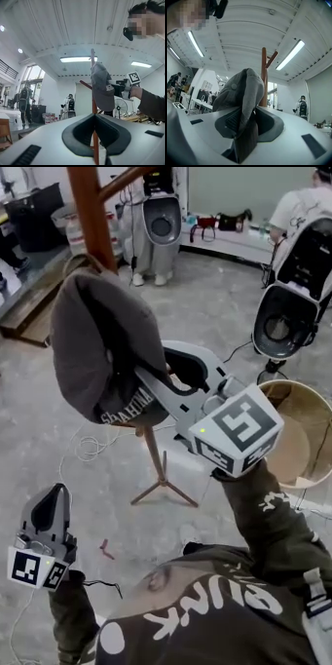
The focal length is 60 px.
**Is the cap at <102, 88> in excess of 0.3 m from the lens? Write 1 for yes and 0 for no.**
0

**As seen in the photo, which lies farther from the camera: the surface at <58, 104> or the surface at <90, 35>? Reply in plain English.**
The surface at <58, 104>, it's more distant.

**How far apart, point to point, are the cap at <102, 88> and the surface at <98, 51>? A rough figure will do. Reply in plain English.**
Approximately 1.9 m.

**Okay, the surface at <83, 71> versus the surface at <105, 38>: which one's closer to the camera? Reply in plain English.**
The surface at <105, 38> is nearer.

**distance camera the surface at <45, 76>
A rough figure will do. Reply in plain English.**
About 3.8 m.

